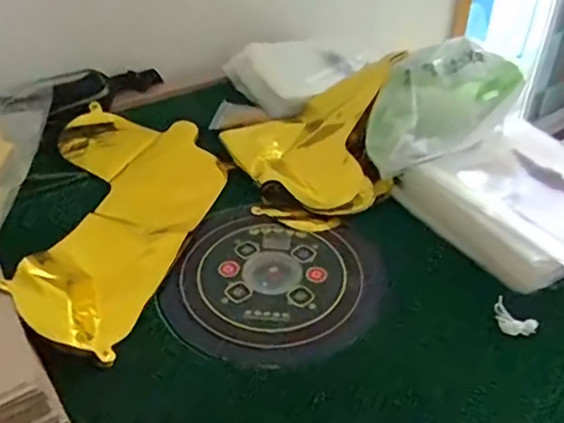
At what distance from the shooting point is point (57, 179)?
0.715 metres

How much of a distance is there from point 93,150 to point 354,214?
37.8 cm

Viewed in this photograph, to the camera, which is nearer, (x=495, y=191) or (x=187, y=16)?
(x=495, y=191)

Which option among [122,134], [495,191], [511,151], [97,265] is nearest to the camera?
[97,265]

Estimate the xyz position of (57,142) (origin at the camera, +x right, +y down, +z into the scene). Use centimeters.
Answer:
(-31.1, -9.7, 78.0)

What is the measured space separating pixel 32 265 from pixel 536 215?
21.03 inches

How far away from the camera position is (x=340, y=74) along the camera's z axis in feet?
2.984

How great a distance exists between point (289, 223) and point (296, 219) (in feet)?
0.045

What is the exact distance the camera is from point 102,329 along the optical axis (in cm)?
52.3

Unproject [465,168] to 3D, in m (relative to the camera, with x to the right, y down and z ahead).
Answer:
(0.235, -0.055, 0.700)

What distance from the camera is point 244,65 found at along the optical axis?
95.2cm

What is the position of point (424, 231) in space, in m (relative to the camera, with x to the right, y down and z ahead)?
(0.169, 0.024, 0.659)

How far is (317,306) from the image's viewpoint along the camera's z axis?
0.571 meters

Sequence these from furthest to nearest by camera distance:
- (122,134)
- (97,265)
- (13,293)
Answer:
(122,134) > (97,265) > (13,293)

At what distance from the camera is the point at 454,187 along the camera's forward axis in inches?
26.47

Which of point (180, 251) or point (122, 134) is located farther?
point (122, 134)

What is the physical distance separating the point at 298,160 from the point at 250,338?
270 mm

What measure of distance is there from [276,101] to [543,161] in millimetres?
394

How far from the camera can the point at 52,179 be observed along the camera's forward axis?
0.712 metres

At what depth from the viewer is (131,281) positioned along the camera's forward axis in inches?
22.63

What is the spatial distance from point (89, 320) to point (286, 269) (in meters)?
0.203

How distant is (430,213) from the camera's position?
2.192ft

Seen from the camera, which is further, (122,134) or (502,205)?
(122,134)
